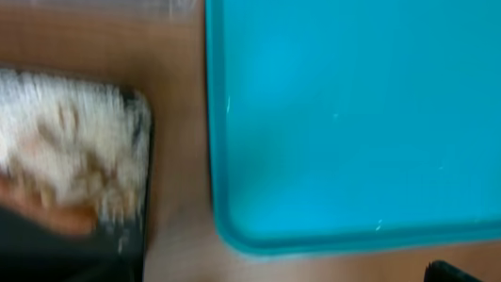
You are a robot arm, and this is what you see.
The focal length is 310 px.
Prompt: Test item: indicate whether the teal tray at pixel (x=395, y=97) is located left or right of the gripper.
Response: Right.

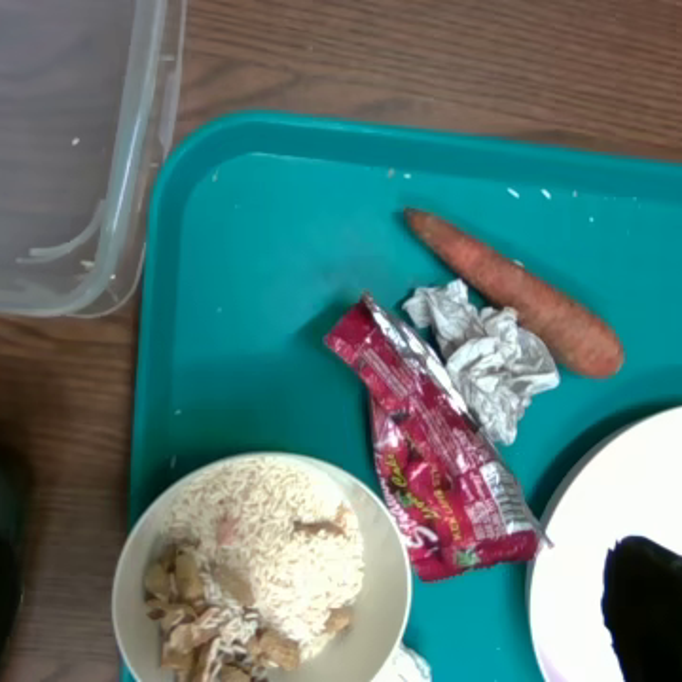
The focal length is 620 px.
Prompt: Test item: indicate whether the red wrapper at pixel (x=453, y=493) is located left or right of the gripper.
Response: Right.

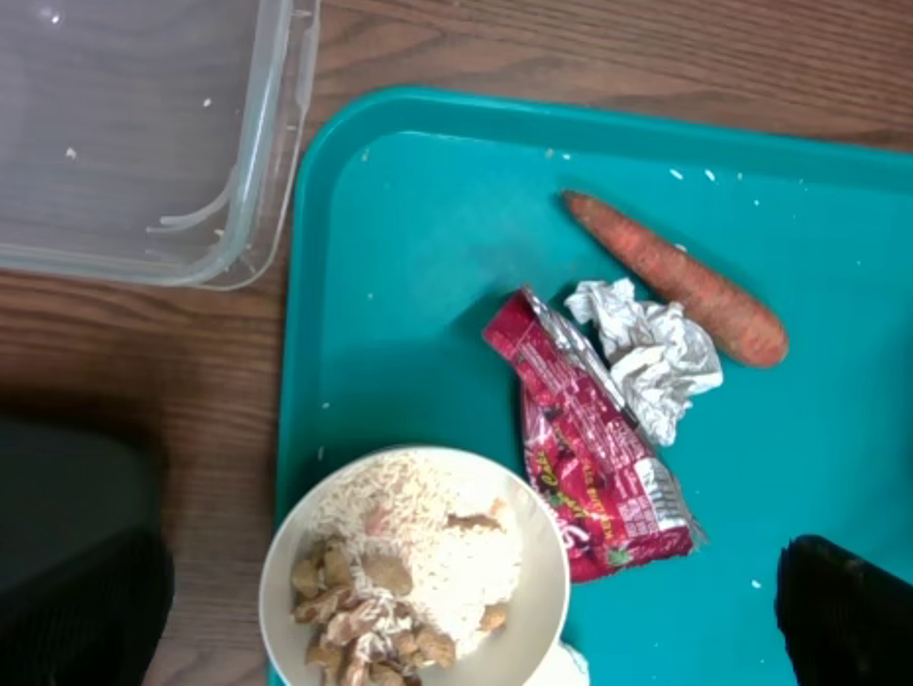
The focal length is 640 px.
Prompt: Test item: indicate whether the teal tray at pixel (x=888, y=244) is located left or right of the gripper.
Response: Right.

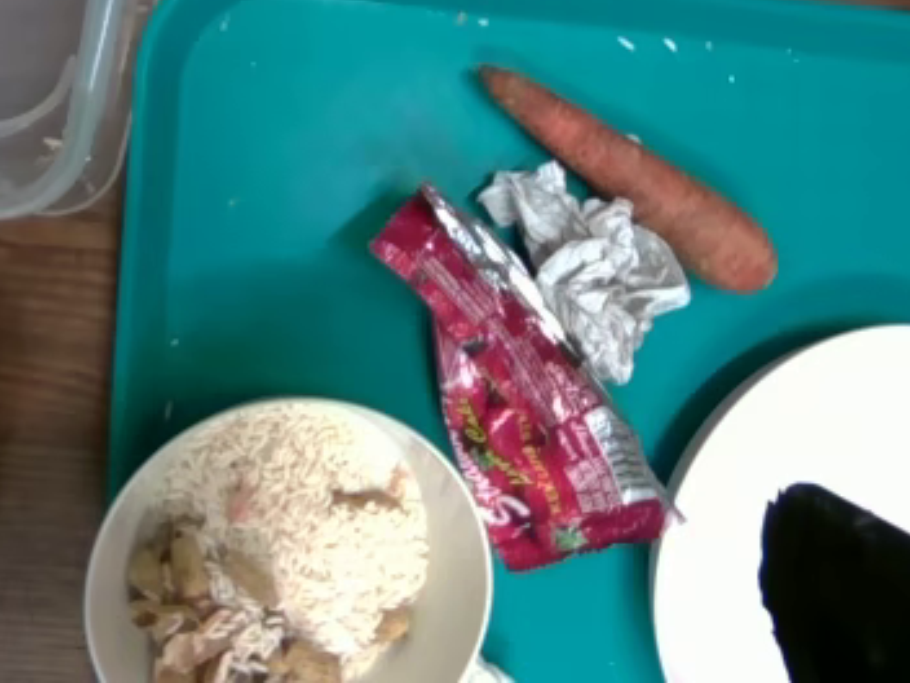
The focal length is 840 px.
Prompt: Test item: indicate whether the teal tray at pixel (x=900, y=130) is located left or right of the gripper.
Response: Right.

